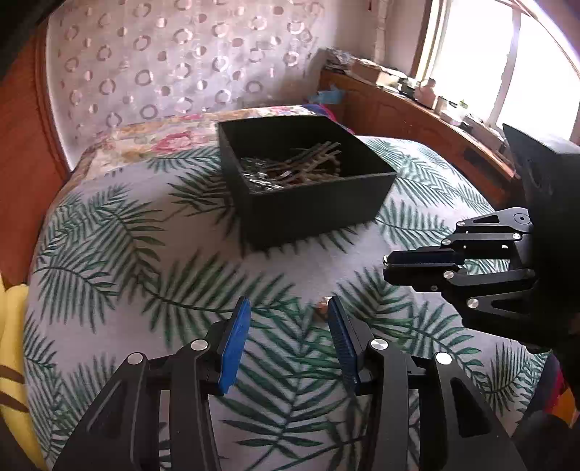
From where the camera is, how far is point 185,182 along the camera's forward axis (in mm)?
213

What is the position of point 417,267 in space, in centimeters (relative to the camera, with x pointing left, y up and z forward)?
(-8.7, -1.4, 13.4)

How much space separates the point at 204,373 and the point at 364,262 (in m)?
0.15

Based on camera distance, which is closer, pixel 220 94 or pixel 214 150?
pixel 214 150

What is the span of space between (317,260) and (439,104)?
166.4cm

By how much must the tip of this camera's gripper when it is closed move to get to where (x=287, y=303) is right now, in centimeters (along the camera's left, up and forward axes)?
(0.1, -0.3, 1.6)

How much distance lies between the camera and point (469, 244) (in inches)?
4.95

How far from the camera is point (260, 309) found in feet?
0.46

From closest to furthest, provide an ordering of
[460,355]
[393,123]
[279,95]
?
[460,355] → [393,123] → [279,95]

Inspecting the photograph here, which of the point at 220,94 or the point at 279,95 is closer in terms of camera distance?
the point at 220,94

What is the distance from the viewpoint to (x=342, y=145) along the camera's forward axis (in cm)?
21.6

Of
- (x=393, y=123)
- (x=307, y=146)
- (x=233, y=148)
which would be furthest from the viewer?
(x=393, y=123)

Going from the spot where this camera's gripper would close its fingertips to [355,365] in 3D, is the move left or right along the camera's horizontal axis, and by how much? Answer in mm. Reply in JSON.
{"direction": "right", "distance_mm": 22}

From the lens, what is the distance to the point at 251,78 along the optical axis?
1.50 meters

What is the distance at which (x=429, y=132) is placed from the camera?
1039mm

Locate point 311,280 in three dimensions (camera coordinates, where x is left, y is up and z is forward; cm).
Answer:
(-1.6, -2.5, 15.9)

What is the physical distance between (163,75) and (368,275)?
6.522 ft

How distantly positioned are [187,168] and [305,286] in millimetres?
191

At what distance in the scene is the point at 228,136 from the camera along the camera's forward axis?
19.9cm

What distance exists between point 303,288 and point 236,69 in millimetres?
2010

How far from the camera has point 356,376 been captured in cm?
6.1

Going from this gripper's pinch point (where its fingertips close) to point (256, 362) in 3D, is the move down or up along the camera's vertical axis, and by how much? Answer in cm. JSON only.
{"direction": "down", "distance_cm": 3.4}

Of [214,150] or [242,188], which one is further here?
[214,150]

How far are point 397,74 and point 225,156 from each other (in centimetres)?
186.8

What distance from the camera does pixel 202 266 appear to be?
15.5 cm

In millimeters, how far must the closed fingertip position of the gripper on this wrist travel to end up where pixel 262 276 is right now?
35

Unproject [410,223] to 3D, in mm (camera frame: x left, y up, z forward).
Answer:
(-129, 25, 214)
